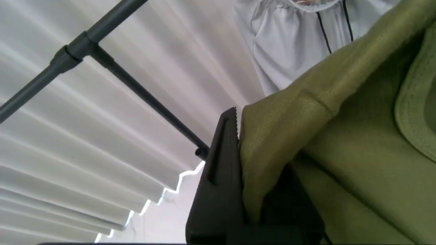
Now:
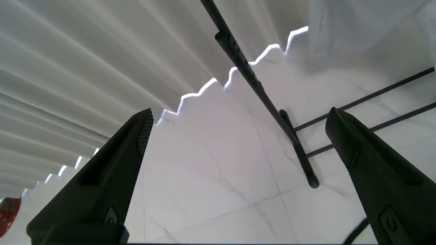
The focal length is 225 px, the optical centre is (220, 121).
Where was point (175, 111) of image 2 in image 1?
[175, 189]
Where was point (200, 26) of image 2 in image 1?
[191, 116]
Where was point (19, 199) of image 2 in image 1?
out of view
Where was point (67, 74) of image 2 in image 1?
[76, 168]
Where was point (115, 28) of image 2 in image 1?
[118, 127]
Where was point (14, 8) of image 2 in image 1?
[37, 123]
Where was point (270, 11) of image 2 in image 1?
[249, 98]
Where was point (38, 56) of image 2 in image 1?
[52, 156]
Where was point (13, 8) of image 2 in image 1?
[37, 123]
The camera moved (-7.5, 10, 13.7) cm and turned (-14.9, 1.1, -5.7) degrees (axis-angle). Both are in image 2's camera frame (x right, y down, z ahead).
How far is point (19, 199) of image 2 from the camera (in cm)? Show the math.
In image 1: out of view, so can't triangulate
Estimated depth ≈ 199.2 cm
